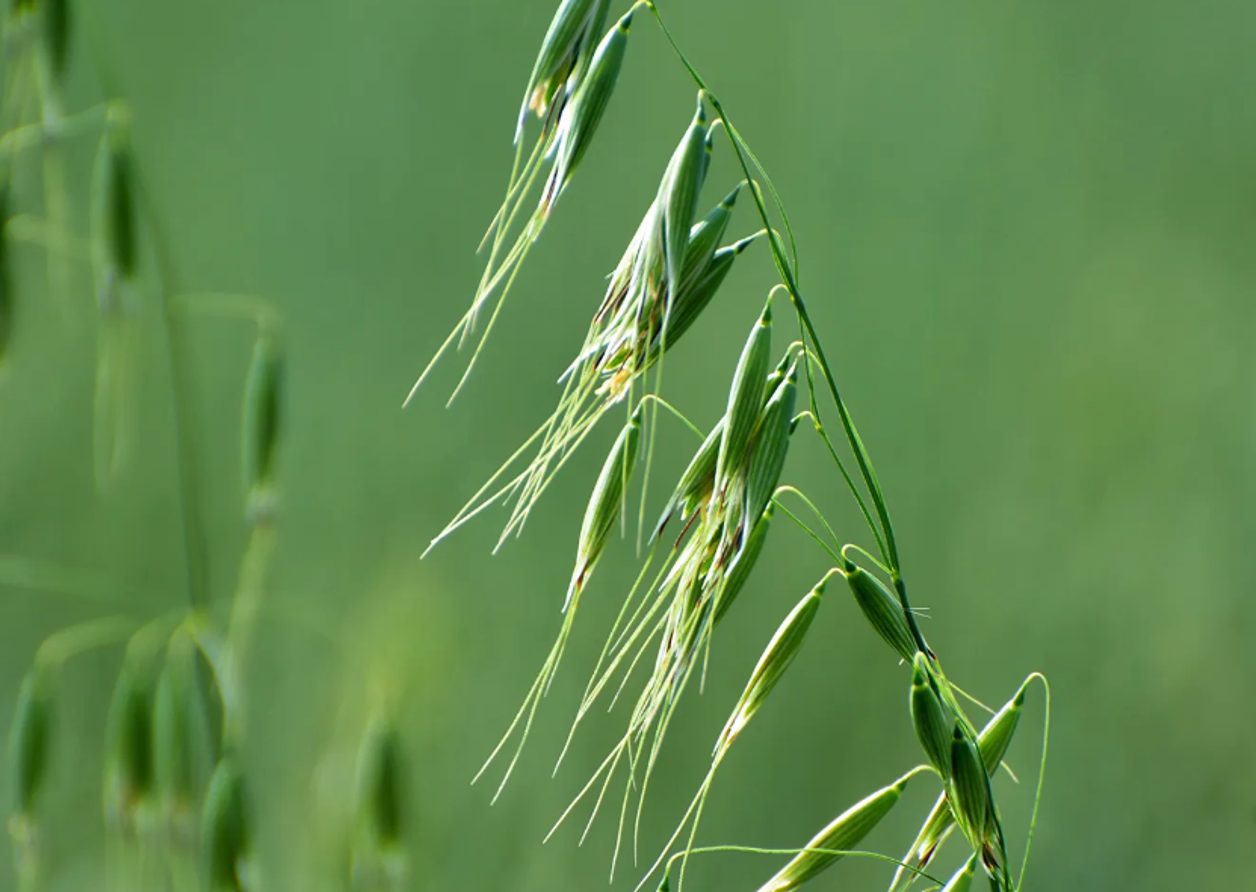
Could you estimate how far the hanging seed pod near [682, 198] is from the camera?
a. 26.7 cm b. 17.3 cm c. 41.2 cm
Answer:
b. 17.3 cm
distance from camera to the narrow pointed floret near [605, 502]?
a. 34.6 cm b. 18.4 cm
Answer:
b. 18.4 cm
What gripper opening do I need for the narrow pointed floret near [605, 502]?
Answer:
0.4 cm.
